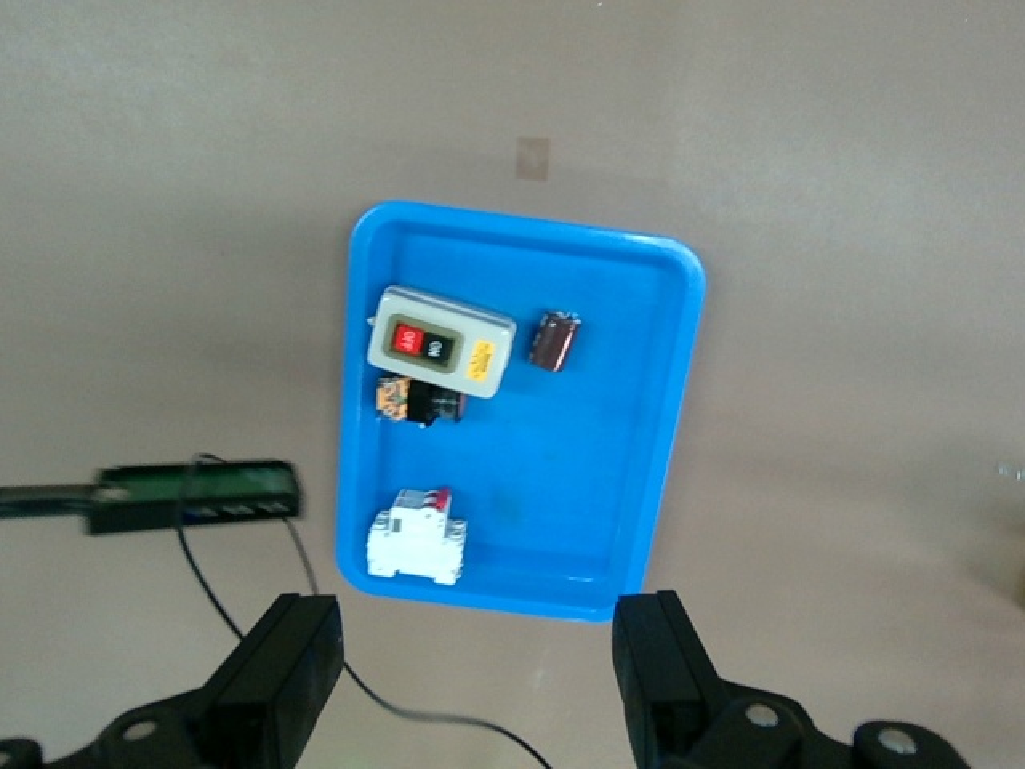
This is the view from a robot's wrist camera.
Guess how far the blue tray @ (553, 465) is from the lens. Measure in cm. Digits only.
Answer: 53
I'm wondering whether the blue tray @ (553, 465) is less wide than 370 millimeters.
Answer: Yep
